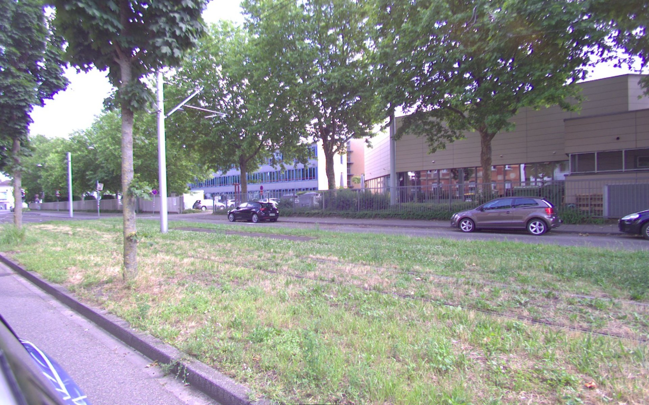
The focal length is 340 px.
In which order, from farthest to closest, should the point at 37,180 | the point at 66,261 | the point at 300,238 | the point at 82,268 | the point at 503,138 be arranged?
the point at 37,180 > the point at 503,138 > the point at 300,238 > the point at 66,261 > the point at 82,268

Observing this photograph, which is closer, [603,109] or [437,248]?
[437,248]

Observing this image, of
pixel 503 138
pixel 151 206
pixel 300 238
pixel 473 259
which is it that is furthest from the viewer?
pixel 151 206

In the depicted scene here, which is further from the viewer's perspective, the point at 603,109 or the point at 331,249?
the point at 603,109

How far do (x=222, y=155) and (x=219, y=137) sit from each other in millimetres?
4056

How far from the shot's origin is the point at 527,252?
771cm

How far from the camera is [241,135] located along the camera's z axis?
31471 millimetres

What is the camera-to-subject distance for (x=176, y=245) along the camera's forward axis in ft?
35.4

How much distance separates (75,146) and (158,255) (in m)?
47.4

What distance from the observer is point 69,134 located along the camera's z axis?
4486 centimetres

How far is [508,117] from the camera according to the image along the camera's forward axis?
13329 millimetres

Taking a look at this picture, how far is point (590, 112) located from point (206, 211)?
123ft

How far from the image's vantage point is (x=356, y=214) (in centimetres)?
2265

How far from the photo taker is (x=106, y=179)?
43.4 metres

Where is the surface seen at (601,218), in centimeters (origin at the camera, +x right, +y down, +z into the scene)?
(1217, 71, 1455)

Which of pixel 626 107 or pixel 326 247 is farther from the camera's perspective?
pixel 626 107

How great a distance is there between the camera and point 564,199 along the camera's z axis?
18.0m

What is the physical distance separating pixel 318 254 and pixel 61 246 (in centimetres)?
896

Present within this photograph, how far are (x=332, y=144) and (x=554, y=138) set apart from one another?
1469 centimetres

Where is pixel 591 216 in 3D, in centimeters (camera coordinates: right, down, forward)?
(1191, 65, 1476)

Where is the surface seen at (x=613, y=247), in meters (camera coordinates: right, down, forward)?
(7.19, 1.11, 8.25)

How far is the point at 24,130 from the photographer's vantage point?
11.5 metres

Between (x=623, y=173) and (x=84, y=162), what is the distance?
54995 millimetres
